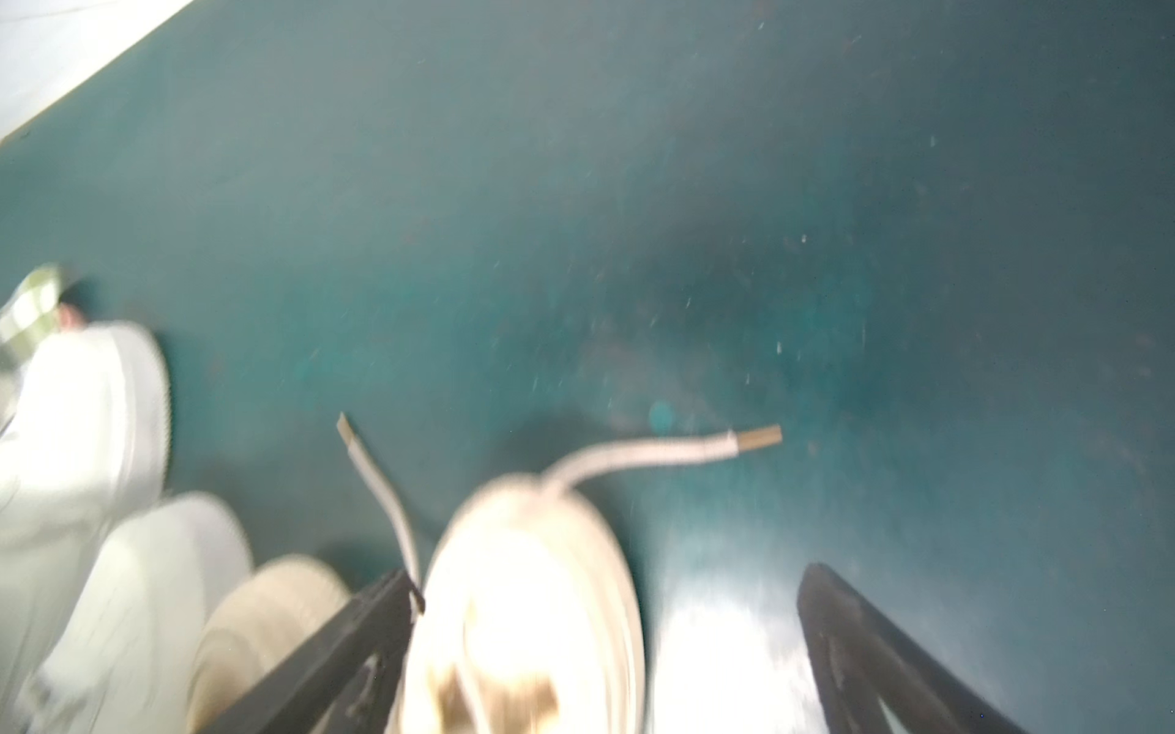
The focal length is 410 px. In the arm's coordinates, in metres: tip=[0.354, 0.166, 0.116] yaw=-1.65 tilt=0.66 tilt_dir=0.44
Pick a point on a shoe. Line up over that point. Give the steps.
Shoe: at (108, 684)
Spot straight below the gripper: (672, 503)
Offset right in the image: about -0.310 m
Offset up in the image: about -0.109 m
Image right, in the arm's axes = (cos(yaw), sin(yaw)) = (cos(-1.65), sin(-1.65)) = (-0.079, -0.997)
Image up, in the arm's axes = (-sin(yaw), cos(yaw)) = (0.997, -0.079)
Move = offset right * image right + offset up * image up = -0.310 * (-0.079, -0.997) + (-0.109) * (0.997, -0.079) = (-0.084, 0.318) m
New position = tip + move = (0.354, 0.166) + (-0.084, 0.318) = (0.270, 0.484) m
Length of the move = sqrt((-0.084)^2 + 0.318^2) = 0.329 m
Lined up already (within 0.02 m)? 0.329 >= 0.02, so no
